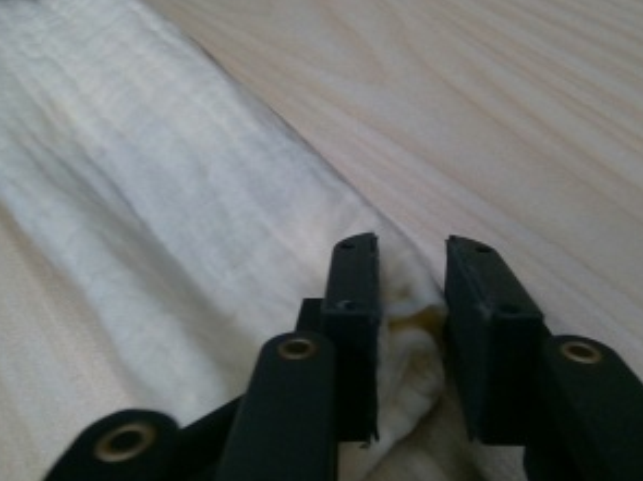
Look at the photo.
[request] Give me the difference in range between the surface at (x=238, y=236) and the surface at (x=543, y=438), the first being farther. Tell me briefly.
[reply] The surface at (x=238, y=236) is farther by 4.7 cm.
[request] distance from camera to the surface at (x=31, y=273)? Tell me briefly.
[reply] Somewhere near 13.7 cm.
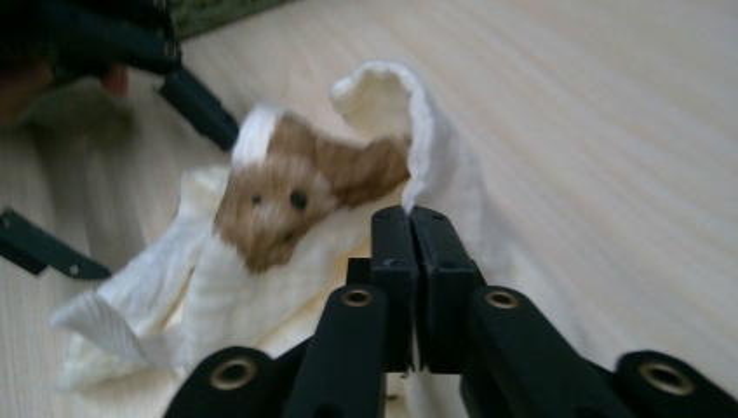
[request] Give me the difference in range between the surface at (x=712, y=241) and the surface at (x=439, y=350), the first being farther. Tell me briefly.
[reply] The surface at (x=712, y=241) is farther by 7.7 cm.
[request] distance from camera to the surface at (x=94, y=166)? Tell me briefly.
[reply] Somewhere near 20.5 cm.
